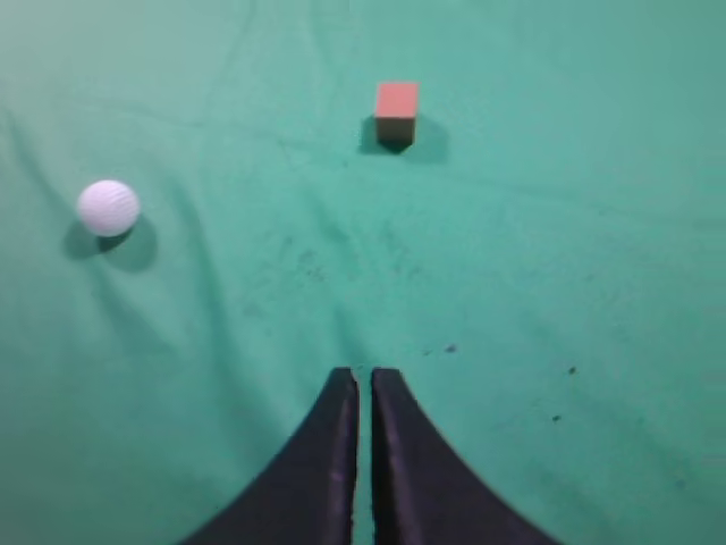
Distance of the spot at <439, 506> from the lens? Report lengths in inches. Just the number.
2.7
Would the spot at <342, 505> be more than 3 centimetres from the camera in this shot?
Yes.
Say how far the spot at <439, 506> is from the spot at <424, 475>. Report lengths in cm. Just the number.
0.8
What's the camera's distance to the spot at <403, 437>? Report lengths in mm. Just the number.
86
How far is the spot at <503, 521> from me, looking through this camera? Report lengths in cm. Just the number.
6.6
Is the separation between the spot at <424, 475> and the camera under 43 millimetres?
No.
